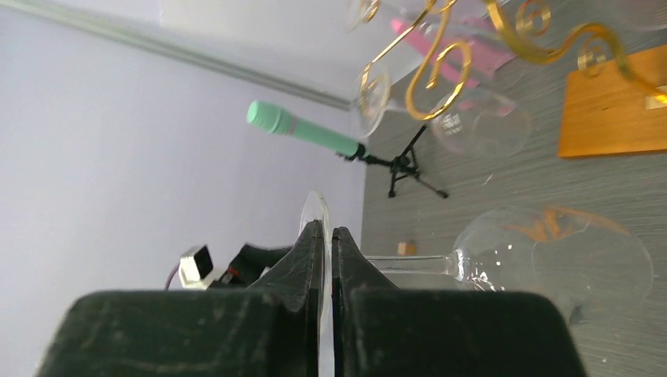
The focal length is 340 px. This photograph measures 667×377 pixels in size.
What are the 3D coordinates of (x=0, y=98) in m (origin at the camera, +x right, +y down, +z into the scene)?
(-0.707, -0.192, 0.713)

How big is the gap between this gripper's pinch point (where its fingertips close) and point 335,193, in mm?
868

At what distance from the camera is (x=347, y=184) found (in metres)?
1.04

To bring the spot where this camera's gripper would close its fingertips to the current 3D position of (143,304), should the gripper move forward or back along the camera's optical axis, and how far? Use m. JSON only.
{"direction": "back", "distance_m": 0.117}

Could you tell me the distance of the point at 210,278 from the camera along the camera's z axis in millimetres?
485

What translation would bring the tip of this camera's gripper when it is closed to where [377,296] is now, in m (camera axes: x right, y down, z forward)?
(0.007, -0.006, -0.116)

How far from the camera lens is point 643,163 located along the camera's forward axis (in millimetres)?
385

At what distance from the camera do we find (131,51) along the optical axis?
32.91 inches

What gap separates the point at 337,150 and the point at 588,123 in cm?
36.4

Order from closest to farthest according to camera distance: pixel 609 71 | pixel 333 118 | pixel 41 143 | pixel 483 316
1. pixel 483 316
2. pixel 609 71
3. pixel 41 143
4. pixel 333 118

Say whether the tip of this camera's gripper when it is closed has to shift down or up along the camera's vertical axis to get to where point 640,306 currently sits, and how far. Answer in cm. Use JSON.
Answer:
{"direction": "down", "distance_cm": 11.0}

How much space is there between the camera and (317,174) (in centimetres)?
100.4

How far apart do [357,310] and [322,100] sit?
3.426 ft

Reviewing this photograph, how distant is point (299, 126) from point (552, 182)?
0.38 metres

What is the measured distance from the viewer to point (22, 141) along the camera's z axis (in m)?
0.72

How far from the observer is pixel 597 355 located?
0.39m

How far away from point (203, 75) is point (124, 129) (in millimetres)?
241

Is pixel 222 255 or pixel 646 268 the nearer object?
pixel 646 268

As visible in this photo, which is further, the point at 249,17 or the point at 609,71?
the point at 249,17

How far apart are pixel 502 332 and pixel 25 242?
0.93 meters

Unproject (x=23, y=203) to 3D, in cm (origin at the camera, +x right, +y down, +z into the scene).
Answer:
(-64.9, 2.8, 70.1)

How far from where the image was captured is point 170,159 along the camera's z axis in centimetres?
83.7

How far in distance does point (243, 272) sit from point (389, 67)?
635 mm

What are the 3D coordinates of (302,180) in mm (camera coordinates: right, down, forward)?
(-95, -27, 979)

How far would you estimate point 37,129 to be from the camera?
731mm

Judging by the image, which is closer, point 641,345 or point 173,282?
point 641,345

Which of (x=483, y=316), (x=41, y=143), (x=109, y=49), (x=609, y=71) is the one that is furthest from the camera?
(x=109, y=49)
